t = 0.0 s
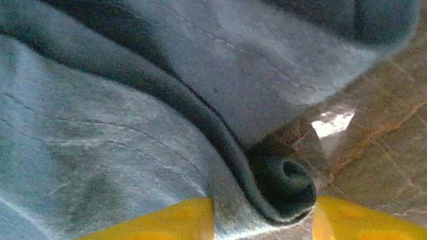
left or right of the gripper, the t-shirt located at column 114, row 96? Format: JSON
{"estimate": "left"}
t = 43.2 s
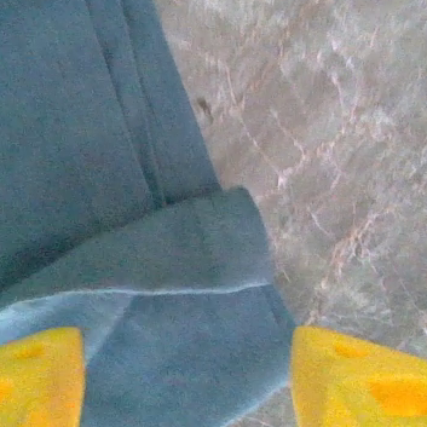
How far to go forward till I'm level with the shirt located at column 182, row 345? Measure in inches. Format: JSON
{"estimate_in": 2.1}
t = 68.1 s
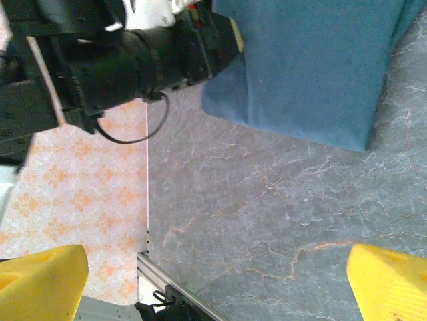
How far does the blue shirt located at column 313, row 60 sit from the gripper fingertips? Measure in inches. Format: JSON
{"estimate_in": 9.6}
